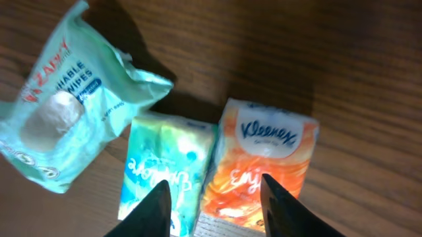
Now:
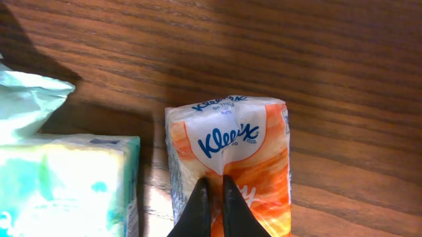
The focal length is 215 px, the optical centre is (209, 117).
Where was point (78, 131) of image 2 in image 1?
[170, 112]
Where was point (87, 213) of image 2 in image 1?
[181, 169]
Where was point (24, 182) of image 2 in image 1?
[145, 143]
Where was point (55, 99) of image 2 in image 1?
[161, 92]
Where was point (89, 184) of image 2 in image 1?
[185, 152]
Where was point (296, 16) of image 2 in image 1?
[352, 37]
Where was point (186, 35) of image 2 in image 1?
[257, 47]
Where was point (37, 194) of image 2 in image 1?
[152, 152]
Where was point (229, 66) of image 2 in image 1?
[288, 74]
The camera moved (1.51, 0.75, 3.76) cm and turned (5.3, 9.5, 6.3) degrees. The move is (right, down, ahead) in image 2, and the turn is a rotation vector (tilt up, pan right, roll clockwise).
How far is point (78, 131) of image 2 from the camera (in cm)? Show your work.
In image 1: (170, 112)
Lens distortion: small
Corrected for the turn = (170, 112) rotated by (-5.3, -9.5, -6.3) degrees = (132, 139)
Disparity in x = 132 - 78 = 54 px
Pixels from centre = 132 - 209 = -77 px
Depth = (focal length * move right - pixels from centre * move ahead) / disparity = (215 * 1.51 - (-77) * 3.76) / 54 = (324.65 - (-289.52)) / 54 = 614.17 / 54 = 11.4 cm
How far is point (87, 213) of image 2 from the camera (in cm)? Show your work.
In image 1: (181, 169)
Lens distortion: small
Corrected for the turn = (181, 169) rotated by (-5.3, -9.5, -6.3) degrees = (150, 198)
Disparity in x = 150 - 87 = 63 px
Pixels from centre = 150 - 209 = -59 px
Depth = (focal length * move right - pixels from centre * move ahead) / disparity = (215 * 1.51 - (-59) * 3.76) / 63 = (324.65 - (-221.84)) / 63 = 546.49 / 63 = 8.7 cm
